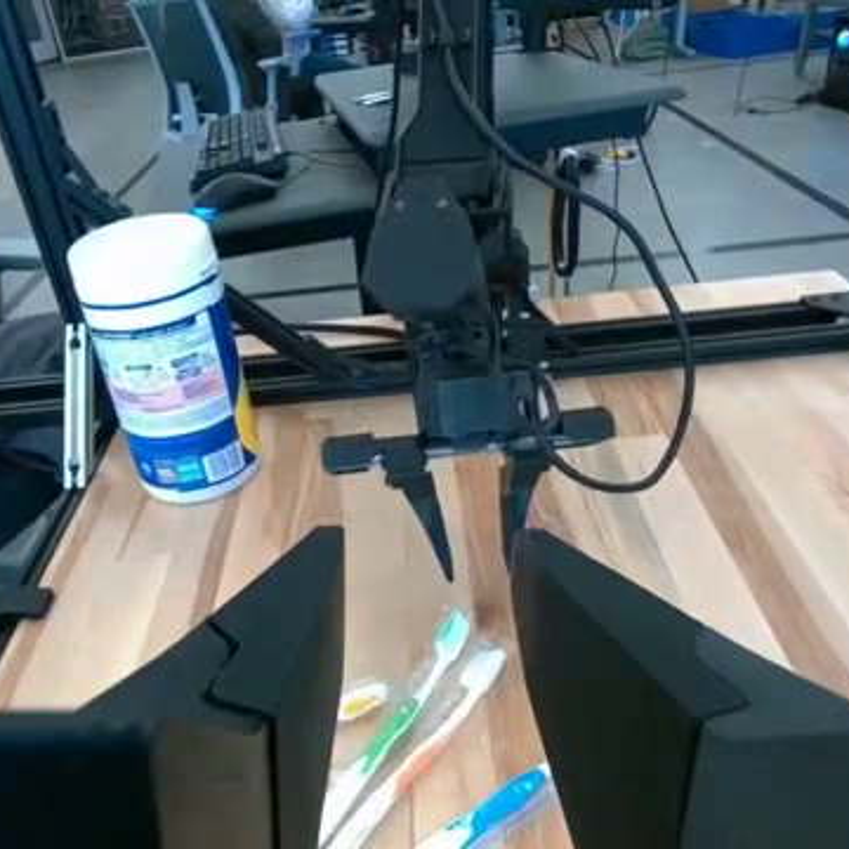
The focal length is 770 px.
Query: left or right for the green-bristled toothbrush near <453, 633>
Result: right
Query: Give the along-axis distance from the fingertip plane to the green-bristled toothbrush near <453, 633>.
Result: around 31.4 cm
